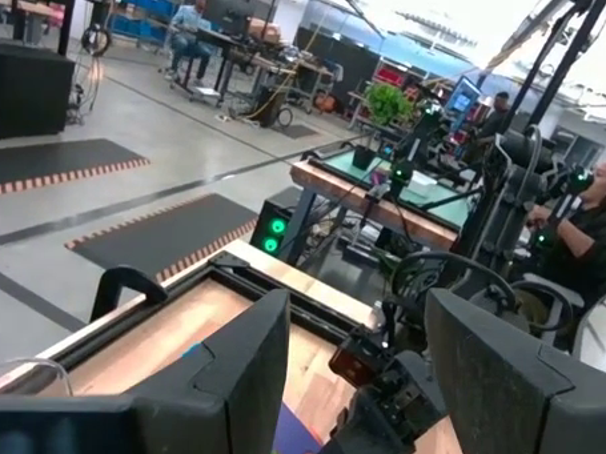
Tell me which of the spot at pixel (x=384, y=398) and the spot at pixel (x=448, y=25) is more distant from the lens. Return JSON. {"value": "spot at pixel (x=448, y=25)"}
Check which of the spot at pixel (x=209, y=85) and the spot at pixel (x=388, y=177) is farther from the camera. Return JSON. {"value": "spot at pixel (x=209, y=85)"}
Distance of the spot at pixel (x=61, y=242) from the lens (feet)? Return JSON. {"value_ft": 7.2}
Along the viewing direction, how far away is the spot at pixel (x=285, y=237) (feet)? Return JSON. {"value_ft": 7.2}
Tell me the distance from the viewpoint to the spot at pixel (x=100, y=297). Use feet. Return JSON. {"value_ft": 2.1}
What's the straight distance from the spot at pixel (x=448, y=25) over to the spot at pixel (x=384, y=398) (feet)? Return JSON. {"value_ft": 18.5}
